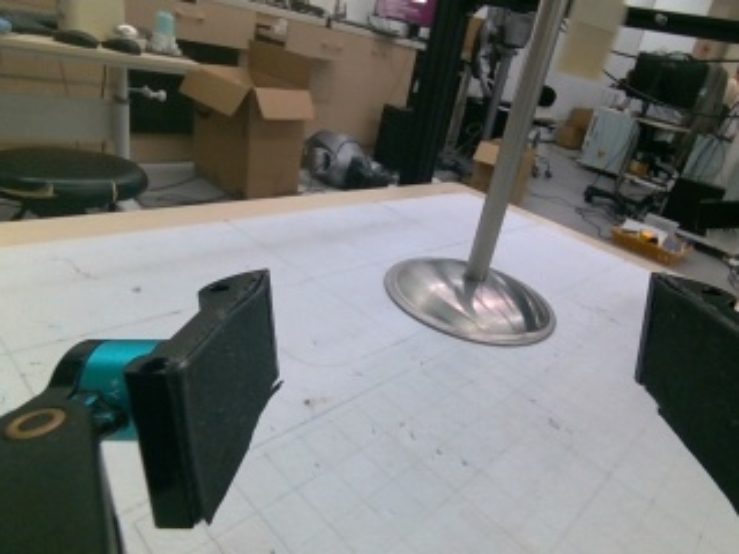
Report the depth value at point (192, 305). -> Approximately 34.9 centimeters.
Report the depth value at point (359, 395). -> Approximately 29.2 centimeters.
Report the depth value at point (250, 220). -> Approximately 49.9 centimeters.
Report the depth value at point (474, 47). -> Approximately 348.7 centimeters.
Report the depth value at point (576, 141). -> Approximately 438.0 centimeters.
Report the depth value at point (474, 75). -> Approximately 349.9 centimeters.
